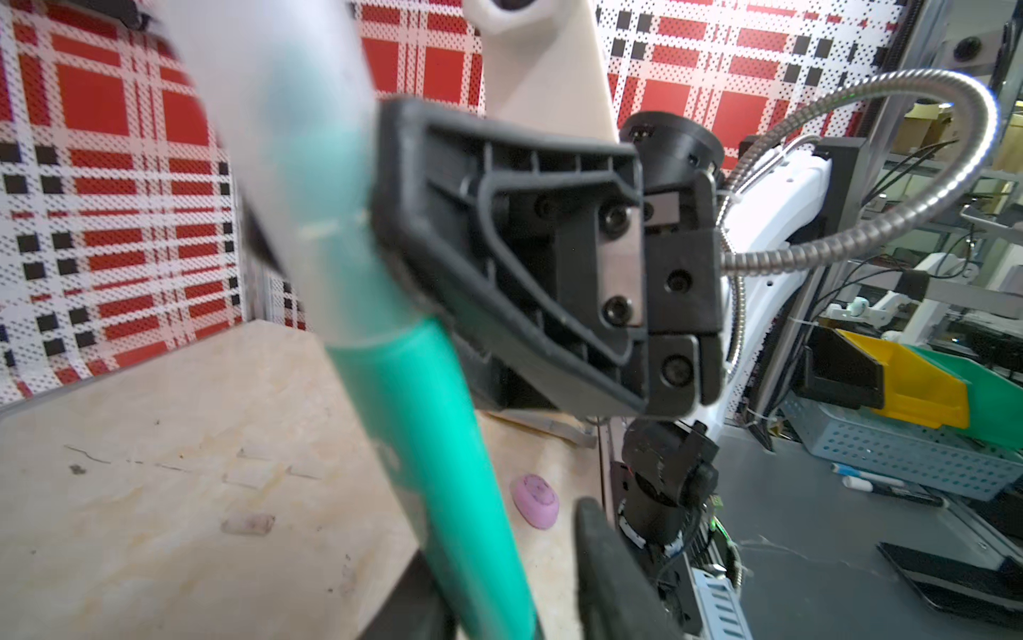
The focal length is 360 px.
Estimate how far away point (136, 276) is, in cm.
56.5
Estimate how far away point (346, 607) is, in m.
0.297
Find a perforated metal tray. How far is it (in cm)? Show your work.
Pixel: (935, 458)
Edge pixels: (892, 476), (906, 422)
Size in the image = sqrt((906 - 892)^2 + (476 - 422)^2) = 56 px
Actual size: about 8.6 cm
Depth = focal length * actual size / size in the image = 360 * 8.6 / 56 = 55.3 cm
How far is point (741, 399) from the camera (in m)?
0.664
